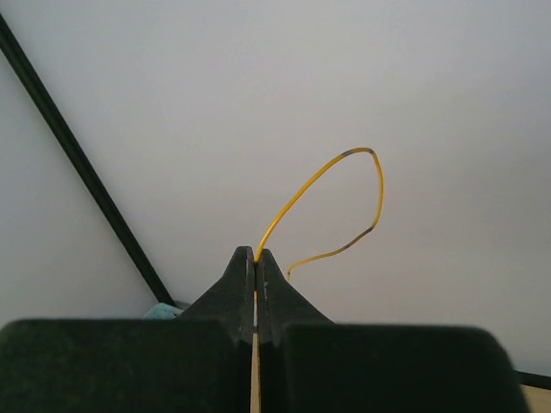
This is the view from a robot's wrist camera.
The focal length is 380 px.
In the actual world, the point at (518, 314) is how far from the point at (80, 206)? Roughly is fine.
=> 103 cm
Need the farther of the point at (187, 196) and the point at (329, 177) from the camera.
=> The point at (187, 196)
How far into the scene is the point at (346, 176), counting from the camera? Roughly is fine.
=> 62 cm
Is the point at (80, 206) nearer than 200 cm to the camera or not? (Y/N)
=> Y
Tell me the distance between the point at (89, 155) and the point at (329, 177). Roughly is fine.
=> 67 cm
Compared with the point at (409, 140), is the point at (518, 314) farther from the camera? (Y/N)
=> Y
